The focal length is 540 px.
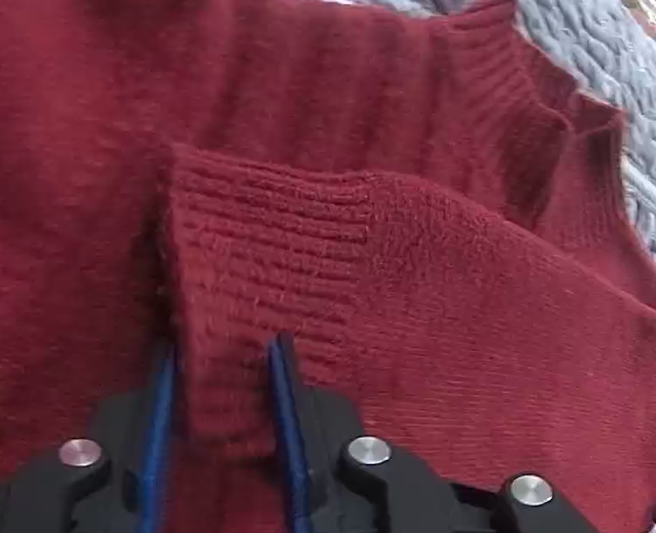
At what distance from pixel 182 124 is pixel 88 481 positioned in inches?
3.88

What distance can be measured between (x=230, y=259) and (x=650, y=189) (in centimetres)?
31.1

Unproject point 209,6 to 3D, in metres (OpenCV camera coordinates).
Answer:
(-0.033, -0.077, 0.143)

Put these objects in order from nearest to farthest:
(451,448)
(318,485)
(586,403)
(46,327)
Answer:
1. (318,485)
2. (46,327)
3. (451,448)
4. (586,403)

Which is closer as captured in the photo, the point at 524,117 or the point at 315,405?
the point at 315,405

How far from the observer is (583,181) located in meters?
0.259

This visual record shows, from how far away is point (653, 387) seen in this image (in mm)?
309

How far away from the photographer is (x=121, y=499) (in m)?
0.072

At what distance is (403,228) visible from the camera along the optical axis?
0.567ft

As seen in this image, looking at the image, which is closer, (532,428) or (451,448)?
(451,448)

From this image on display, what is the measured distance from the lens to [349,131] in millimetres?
172

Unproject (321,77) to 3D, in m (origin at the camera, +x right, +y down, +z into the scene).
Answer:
(-0.001, -0.060, 0.165)

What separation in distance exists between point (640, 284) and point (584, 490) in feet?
0.433

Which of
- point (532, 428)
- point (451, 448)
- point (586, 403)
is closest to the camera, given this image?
point (451, 448)

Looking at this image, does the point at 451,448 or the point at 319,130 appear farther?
the point at 451,448

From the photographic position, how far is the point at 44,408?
106mm

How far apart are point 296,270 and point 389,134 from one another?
0.066 metres

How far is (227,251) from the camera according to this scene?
132mm

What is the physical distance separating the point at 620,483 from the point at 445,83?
26.5 centimetres

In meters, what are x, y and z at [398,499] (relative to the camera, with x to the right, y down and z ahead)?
(0.012, 0.035, 0.075)

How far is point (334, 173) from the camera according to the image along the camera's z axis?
16.6cm

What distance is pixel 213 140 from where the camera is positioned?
0.471 feet
